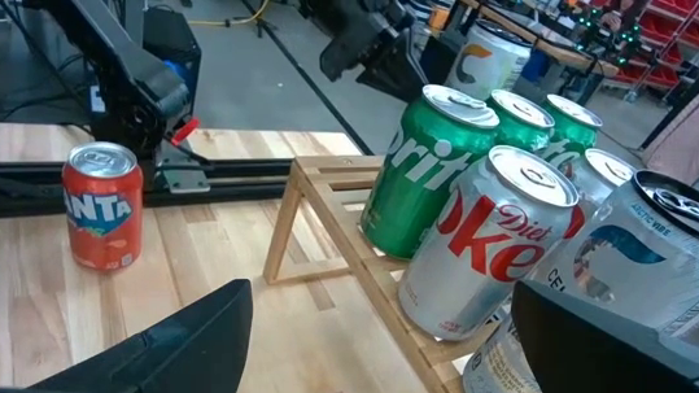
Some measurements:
**Question:** how far till the fingertips are even with the silver cola can at <505, 215>
In centimeters, please.
**Answer:** 11.1 cm

**Question:** Which way must you shift to be aligned with the silver cola can at <505, 215>: left or right?
**Answer:** Right

**Question:** Which direction and how far sideways to align the fingertips with the orange can at <101, 170>? In centimeters, please.
**Answer:** 23.2 cm to the left

**Question:** Is the gripper going to be short of the orange can at <101, 170> even after moving 19 cm in the direction it points? Return a boolean.
**Answer:** True

